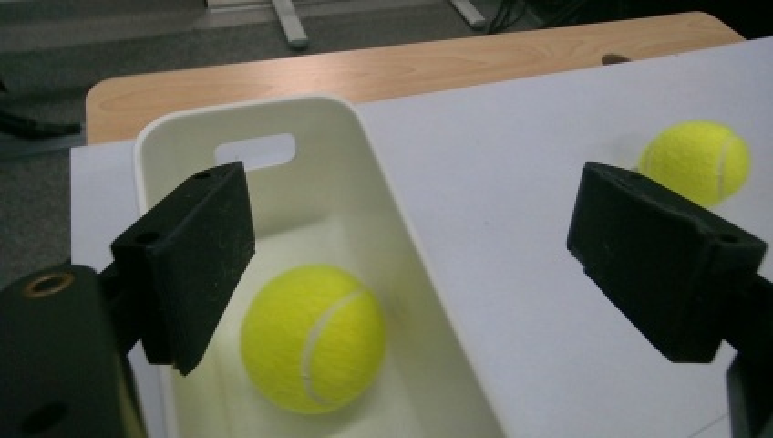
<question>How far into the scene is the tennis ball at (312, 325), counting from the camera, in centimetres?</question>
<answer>16.2 cm</answer>
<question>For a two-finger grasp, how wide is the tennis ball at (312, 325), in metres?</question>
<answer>0.062 m</answer>
